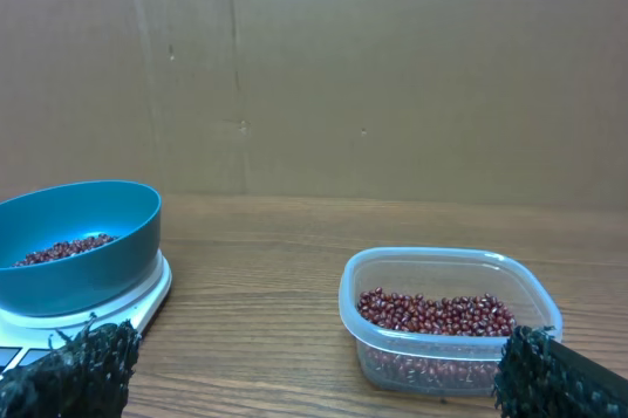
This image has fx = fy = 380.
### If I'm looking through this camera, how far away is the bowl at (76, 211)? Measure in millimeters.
The depth is 414 millimeters.

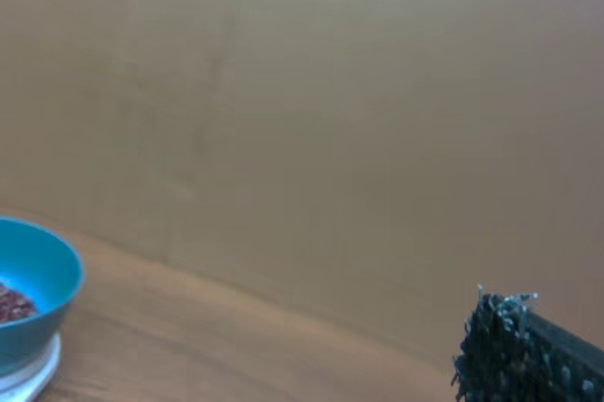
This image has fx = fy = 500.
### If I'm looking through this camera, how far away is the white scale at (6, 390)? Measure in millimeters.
The depth is 380 millimeters.

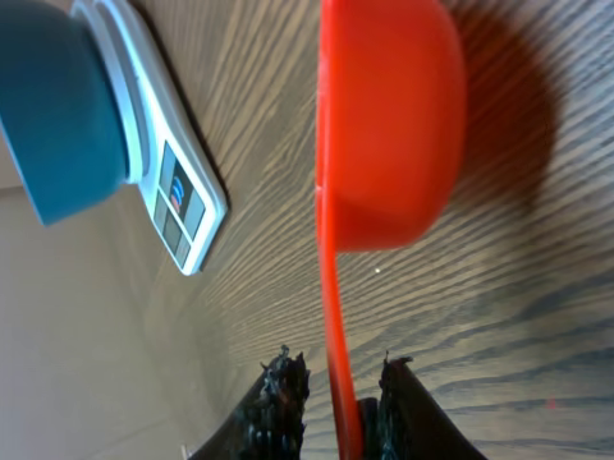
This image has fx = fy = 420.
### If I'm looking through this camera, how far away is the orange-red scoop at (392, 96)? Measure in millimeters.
The depth is 84 millimeters.

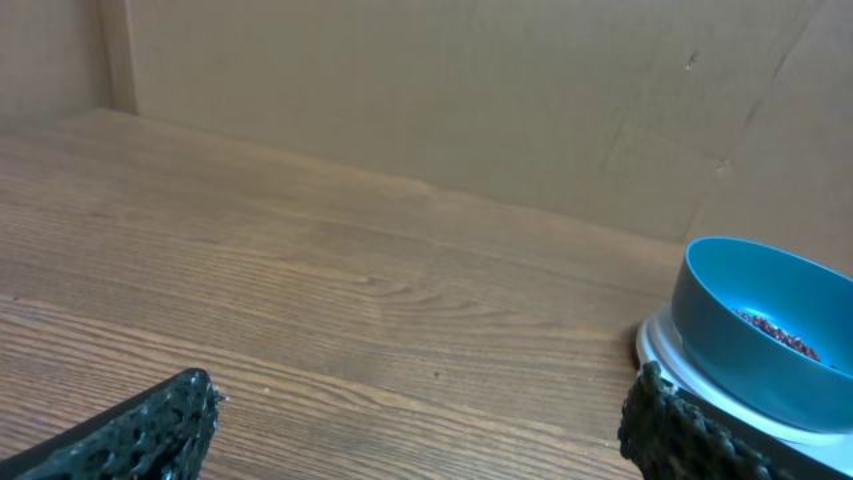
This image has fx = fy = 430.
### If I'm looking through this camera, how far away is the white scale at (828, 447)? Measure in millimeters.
The depth is 290 millimeters.

